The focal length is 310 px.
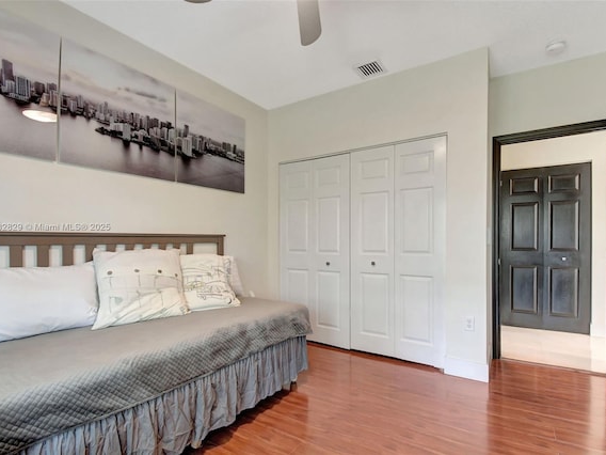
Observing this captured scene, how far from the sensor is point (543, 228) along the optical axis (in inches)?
144

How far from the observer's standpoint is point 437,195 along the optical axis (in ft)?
8.38

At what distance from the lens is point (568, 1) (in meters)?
1.86

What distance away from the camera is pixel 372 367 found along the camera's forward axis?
260cm

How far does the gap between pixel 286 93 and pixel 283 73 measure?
0.39m

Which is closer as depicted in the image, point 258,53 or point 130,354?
point 130,354

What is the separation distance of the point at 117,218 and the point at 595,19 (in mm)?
3555

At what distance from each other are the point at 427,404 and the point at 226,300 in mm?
1542

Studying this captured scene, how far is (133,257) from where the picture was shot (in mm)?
2003

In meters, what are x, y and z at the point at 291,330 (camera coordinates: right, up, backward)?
(-0.07, -0.72, -2.16)

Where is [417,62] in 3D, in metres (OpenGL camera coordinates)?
(0.99, 1.42, -2.60)

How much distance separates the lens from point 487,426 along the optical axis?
1.74 m

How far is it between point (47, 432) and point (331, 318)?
94.4 inches

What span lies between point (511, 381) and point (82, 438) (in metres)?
2.73

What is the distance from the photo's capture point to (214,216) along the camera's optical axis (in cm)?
293

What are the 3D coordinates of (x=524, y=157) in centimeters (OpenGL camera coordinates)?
(284, 90, -380)

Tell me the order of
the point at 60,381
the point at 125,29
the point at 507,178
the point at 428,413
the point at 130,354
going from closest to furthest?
the point at 60,381 → the point at 130,354 → the point at 428,413 → the point at 125,29 → the point at 507,178

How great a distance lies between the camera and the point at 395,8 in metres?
1.96

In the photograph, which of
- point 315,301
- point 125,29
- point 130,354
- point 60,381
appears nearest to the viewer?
point 60,381

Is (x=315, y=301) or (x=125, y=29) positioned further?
(x=315, y=301)

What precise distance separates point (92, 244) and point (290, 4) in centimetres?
201

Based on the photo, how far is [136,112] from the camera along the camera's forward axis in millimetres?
2323

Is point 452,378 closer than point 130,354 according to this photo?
No
